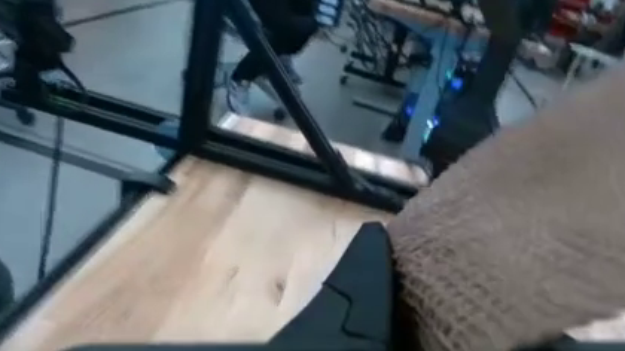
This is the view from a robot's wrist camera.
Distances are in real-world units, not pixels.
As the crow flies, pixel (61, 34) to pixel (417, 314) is 73.0 centimetres.
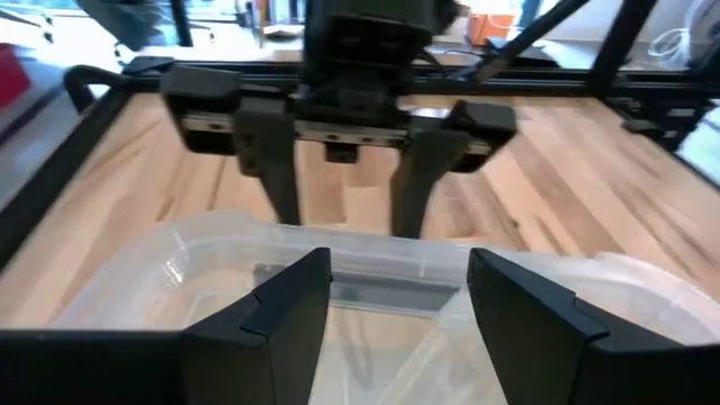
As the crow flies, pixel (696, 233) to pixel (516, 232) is 16.5 centimetres.
